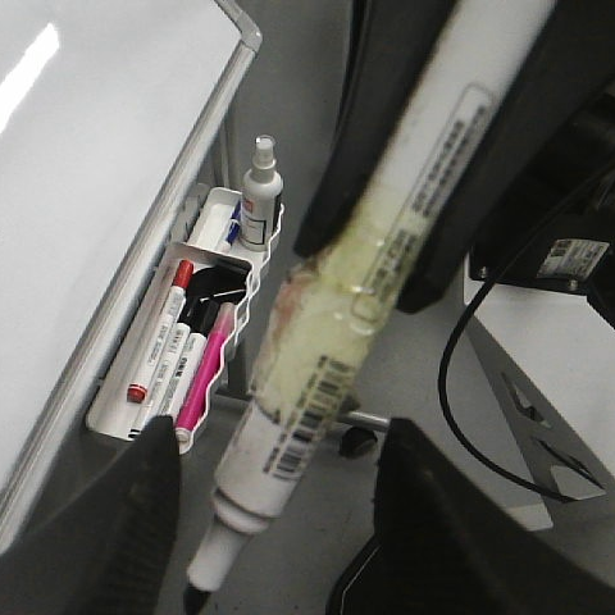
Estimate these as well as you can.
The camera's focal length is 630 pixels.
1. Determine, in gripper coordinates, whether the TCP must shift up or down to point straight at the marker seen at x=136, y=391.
down
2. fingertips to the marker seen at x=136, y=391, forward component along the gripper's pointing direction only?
about 354 millimetres
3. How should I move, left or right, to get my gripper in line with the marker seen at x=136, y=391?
left
